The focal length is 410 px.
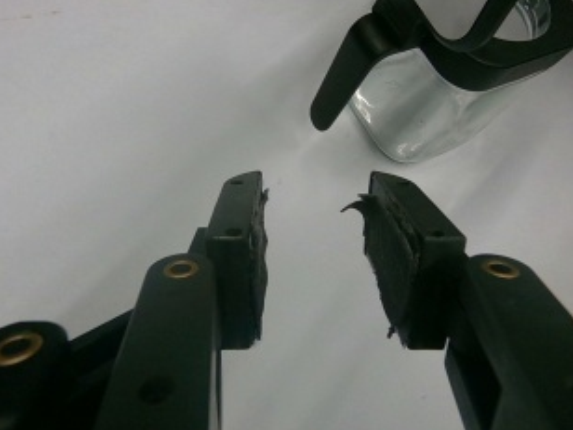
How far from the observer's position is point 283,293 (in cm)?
18.4

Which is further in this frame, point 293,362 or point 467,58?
point 293,362

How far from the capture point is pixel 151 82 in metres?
0.215

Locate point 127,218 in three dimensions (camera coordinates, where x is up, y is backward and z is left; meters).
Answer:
(-0.002, -0.184, 0.072)

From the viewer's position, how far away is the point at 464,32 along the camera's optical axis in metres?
0.152

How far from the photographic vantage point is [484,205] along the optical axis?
227 mm

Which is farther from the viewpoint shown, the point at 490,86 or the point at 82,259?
the point at 82,259

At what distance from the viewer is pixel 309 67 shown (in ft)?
0.793

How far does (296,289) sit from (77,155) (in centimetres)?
12.1

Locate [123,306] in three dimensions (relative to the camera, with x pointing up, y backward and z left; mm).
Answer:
(-38, -169, 68)

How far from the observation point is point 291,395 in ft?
0.550

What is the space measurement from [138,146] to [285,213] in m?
0.080

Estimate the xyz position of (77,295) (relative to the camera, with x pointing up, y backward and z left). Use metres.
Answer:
(-0.033, -0.167, 0.087)

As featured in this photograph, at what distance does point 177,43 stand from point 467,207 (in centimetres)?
18.8

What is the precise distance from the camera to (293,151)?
21.6 cm

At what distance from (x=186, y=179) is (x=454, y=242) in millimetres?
146

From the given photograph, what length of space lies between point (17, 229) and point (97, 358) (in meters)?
0.137

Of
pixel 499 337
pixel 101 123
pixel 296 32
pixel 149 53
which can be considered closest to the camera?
pixel 499 337

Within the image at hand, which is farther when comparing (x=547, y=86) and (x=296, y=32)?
(x=547, y=86)

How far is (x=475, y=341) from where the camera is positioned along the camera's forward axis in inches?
2.79

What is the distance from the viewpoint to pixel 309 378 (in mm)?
172

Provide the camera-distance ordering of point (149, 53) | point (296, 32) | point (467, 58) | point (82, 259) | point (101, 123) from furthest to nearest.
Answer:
point (296, 32) → point (149, 53) → point (101, 123) → point (82, 259) → point (467, 58)
